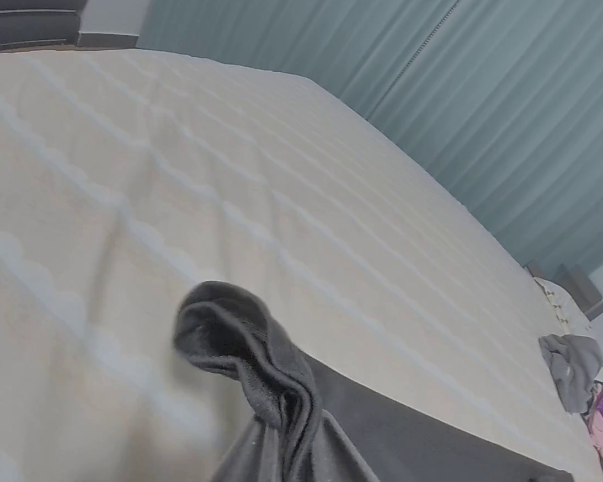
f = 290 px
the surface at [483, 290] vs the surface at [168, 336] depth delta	387 mm.
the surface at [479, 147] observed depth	1345 mm.
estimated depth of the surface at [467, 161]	1395 mm.
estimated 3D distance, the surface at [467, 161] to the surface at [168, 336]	1649 mm.
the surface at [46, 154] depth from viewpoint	174 mm.
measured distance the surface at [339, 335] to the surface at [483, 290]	467 mm.
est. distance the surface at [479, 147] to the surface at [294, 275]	1545 mm.
